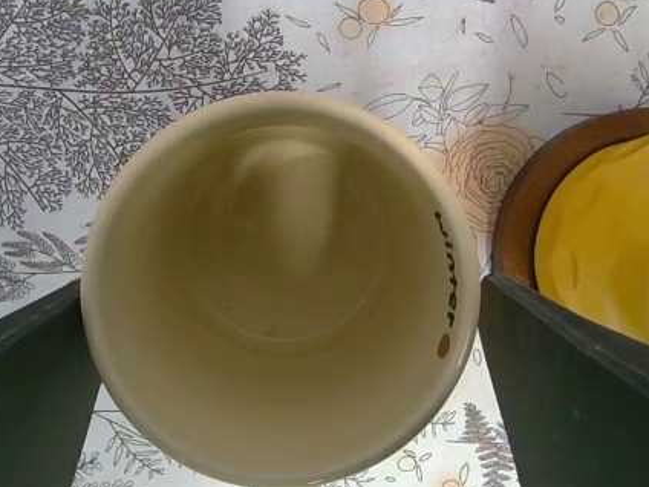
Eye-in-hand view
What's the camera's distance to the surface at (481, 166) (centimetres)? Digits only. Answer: 22.3
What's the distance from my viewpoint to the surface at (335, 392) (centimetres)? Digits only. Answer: 14.4
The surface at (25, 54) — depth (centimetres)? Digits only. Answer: 20.9
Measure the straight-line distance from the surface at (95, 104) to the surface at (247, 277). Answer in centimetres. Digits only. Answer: 9.2
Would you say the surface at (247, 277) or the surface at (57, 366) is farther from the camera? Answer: surface at (247, 277)
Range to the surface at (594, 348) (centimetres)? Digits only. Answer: 9.7
